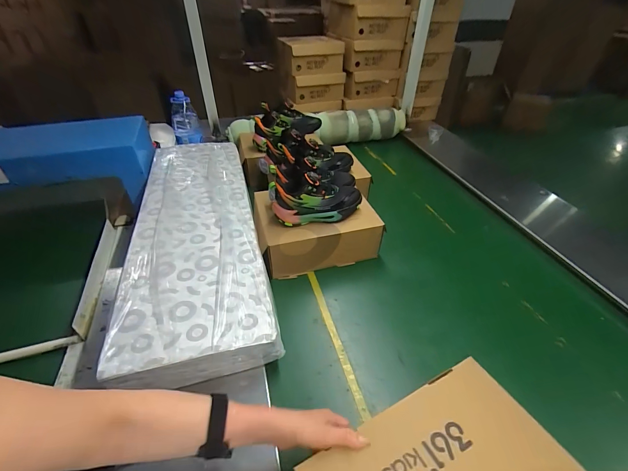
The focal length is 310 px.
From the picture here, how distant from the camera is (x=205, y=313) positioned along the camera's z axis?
58.1 cm

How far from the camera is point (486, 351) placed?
63.9cm

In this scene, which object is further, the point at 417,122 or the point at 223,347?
the point at 417,122

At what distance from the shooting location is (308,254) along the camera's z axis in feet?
2.56

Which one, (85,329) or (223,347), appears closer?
(223,347)

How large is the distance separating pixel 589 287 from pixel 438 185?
53.9 cm

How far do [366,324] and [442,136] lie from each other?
3.753 ft

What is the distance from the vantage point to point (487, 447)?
0.40 metres

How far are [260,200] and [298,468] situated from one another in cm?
62.4

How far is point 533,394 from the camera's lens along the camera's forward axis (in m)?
0.59

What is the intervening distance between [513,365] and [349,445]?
1.357 ft

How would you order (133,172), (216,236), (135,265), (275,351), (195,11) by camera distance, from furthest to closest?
(133,172), (195,11), (216,236), (135,265), (275,351)

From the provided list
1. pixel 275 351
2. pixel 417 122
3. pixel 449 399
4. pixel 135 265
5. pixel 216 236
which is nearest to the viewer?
pixel 449 399

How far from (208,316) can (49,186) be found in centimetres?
84.2

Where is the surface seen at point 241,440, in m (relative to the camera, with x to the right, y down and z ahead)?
(-0.089, 0.252, 0.386)

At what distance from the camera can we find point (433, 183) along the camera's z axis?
116.0cm

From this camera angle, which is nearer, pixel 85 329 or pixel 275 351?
pixel 275 351

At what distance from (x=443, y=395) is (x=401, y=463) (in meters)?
0.11

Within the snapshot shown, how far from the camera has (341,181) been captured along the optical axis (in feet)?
2.79

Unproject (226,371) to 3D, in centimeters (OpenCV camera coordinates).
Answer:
(-15.8, 24.5, 56.4)

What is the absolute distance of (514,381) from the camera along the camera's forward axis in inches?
23.72

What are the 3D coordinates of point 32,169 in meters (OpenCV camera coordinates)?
(-0.909, -0.214, 1.011)

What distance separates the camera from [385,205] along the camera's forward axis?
109.7 centimetres
